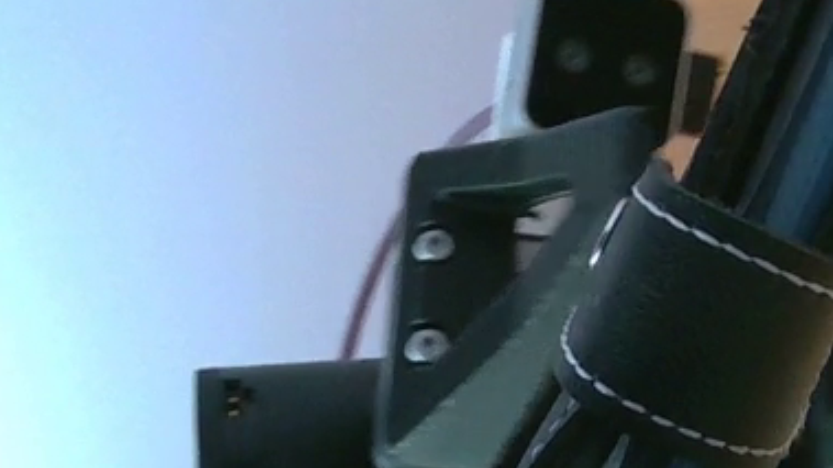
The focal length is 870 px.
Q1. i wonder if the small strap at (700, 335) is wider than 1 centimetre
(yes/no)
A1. Yes.

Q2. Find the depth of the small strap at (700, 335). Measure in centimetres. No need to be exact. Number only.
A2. 8

